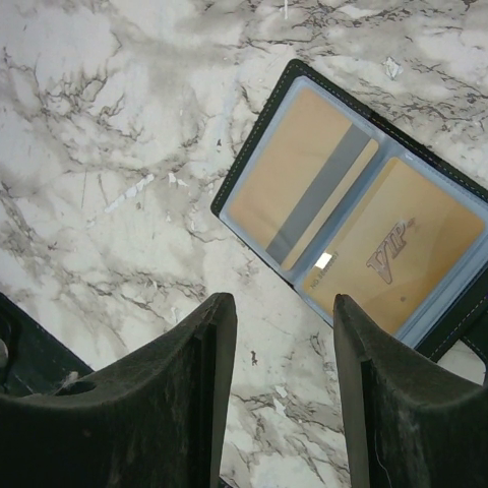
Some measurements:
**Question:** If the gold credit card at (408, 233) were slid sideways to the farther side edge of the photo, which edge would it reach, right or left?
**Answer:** left

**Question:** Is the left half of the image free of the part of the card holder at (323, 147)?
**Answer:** yes

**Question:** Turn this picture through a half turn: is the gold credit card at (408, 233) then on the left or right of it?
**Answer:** left

